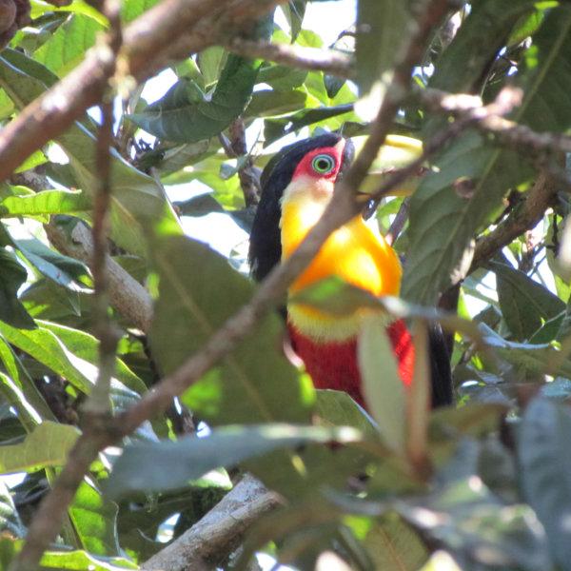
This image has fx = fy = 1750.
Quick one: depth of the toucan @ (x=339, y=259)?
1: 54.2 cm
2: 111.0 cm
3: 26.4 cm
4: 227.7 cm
2
